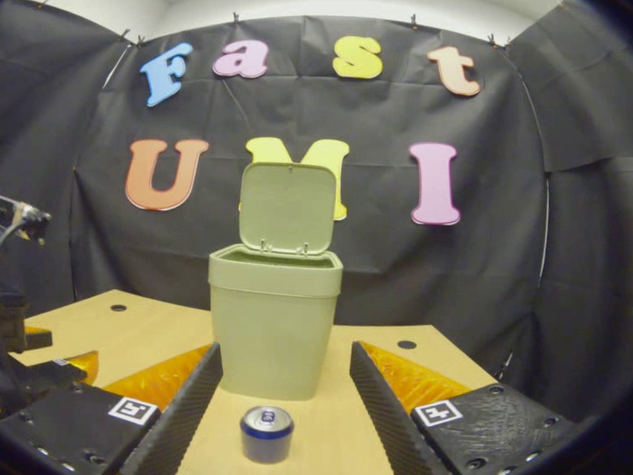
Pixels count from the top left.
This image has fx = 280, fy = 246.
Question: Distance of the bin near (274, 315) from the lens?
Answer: 37.2 cm

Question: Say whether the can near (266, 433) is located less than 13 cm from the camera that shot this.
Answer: no

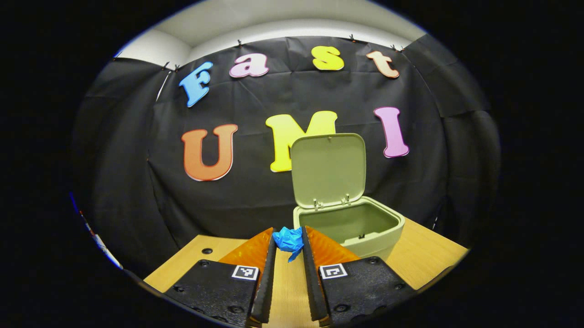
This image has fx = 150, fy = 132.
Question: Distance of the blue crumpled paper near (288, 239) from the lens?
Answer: 12.0 cm

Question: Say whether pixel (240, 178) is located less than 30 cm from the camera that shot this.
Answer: no

